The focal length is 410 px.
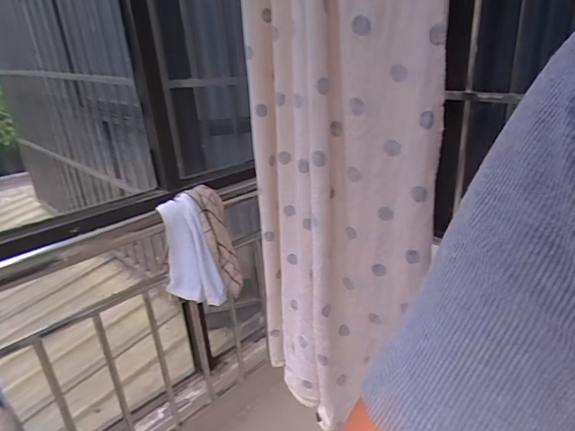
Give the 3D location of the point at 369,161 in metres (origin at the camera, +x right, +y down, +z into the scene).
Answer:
(0.084, -0.055, 0.411)

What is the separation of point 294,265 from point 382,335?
150 millimetres

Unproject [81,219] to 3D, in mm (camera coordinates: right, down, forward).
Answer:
(-525, 10, 1101)

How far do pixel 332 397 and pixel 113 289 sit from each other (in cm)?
237.4

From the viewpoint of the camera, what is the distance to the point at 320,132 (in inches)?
16.04

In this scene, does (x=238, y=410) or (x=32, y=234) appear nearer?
(x=32, y=234)

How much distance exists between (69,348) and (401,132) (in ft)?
7.08

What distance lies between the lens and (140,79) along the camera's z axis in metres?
1.15

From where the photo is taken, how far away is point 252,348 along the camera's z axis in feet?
5.30

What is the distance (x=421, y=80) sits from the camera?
360mm

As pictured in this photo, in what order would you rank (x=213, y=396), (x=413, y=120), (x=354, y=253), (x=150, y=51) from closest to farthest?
(x=413, y=120)
(x=354, y=253)
(x=150, y=51)
(x=213, y=396)

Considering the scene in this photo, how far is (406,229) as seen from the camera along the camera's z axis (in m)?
0.41

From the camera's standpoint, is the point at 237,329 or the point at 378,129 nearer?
the point at 378,129

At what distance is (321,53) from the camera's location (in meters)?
0.42

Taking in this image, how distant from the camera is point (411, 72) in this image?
36.3cm

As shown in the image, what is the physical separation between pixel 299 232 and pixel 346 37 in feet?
0.73

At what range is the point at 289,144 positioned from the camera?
0.50 m

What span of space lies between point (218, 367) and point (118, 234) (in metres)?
0.72

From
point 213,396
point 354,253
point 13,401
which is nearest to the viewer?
point 354,253

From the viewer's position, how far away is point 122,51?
5.537ft

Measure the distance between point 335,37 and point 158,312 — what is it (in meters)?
1.96

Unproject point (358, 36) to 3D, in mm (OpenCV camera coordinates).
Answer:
(65, -162, 367)

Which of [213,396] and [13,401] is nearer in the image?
[213,396]
